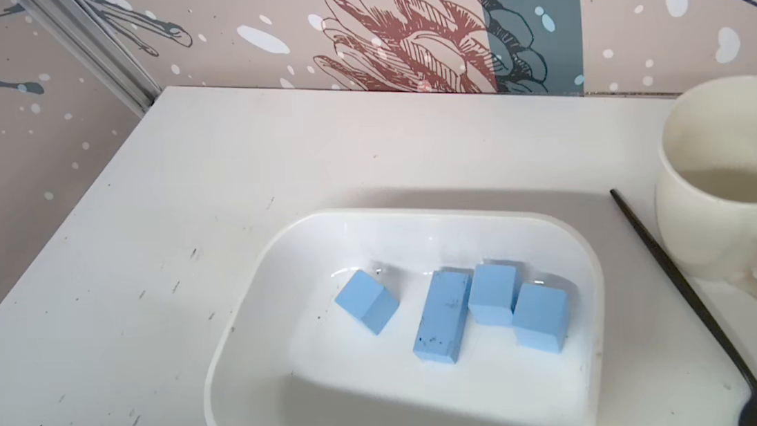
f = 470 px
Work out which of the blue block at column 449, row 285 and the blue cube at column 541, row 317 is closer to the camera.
The blue cube.
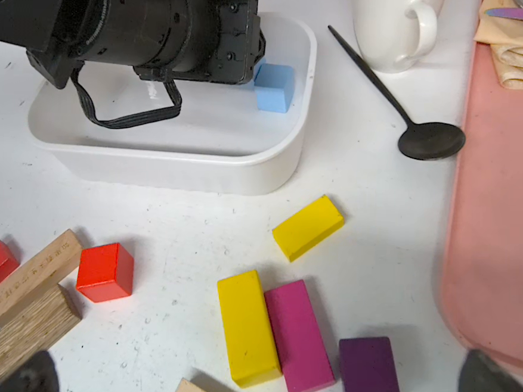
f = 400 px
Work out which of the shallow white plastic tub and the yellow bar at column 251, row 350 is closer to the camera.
The yellow bar.
